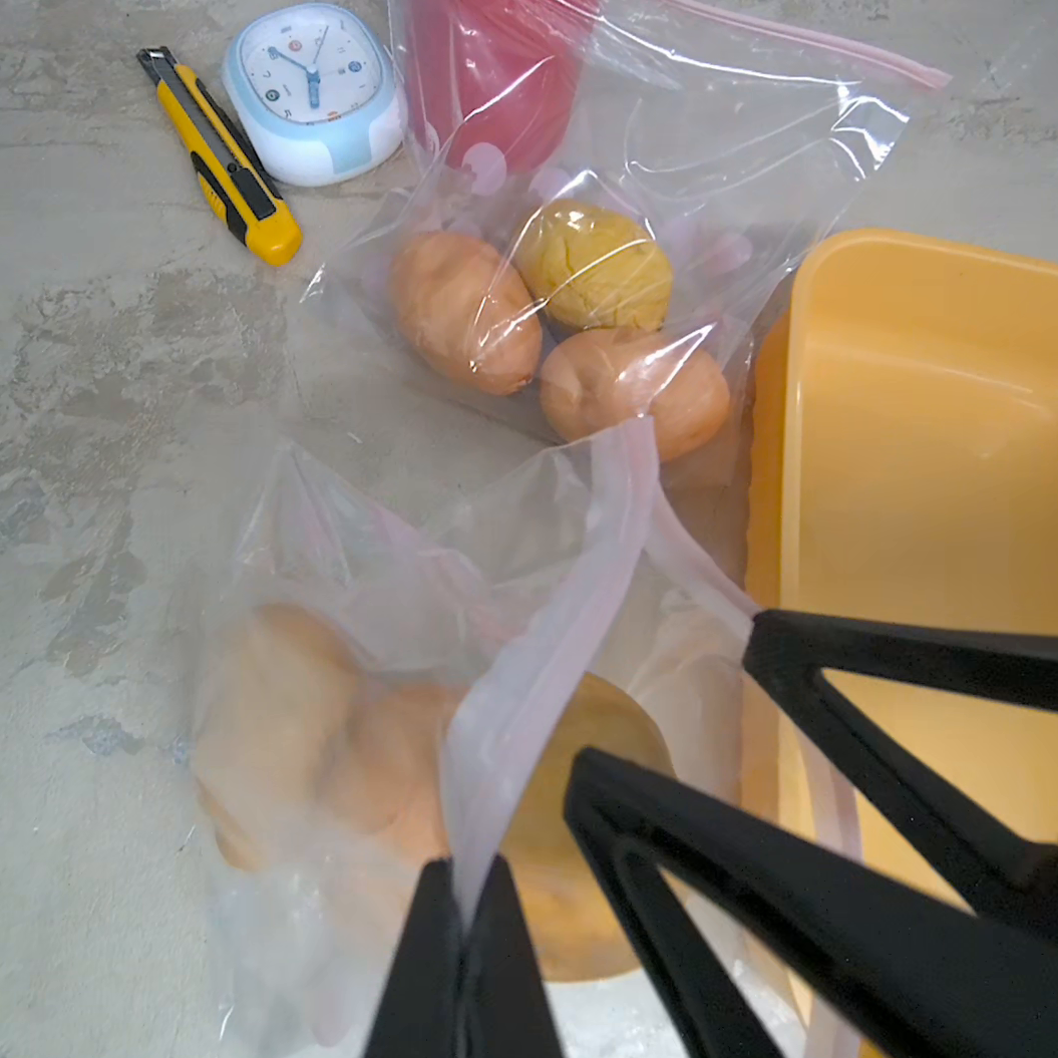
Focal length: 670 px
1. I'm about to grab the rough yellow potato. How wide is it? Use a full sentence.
The rough yellow potato is approximately 8.1cm in width.
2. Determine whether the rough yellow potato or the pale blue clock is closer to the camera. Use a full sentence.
The rough yellow potato and the pale blue clock differ in depth, and the closer of them is the rough yellow potato.
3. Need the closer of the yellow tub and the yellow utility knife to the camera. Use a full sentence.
Looking at the yellow tub and the yellow utility knife, what sits nearer the lens is the yellow tub.
